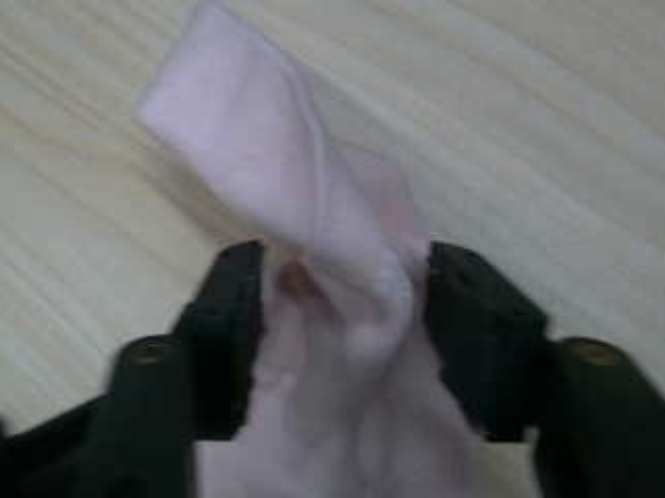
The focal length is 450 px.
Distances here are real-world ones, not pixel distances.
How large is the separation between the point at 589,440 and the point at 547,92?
10.7 cm

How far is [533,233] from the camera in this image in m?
0.126

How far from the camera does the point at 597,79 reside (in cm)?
13.2

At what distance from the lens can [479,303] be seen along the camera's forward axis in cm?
7.4

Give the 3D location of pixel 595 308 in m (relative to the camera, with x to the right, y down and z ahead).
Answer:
(0.069, 0.016, 0.123)

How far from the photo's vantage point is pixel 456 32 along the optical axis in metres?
0.135

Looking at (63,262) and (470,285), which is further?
(63,262)

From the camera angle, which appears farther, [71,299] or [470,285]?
[71,299]

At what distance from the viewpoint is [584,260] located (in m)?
0.125

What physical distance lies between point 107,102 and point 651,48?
6.32 inches

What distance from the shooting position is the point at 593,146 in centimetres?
12.9

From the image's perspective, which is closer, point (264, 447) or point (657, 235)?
point (264, 447)

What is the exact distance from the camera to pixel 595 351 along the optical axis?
0.069 meters

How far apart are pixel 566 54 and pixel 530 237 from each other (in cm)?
5.5

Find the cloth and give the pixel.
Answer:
(354, 301)

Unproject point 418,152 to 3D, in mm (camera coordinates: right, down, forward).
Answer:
(24, -28, 130)

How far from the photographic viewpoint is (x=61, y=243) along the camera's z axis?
0.129 meters

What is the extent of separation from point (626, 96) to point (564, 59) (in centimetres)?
2.0
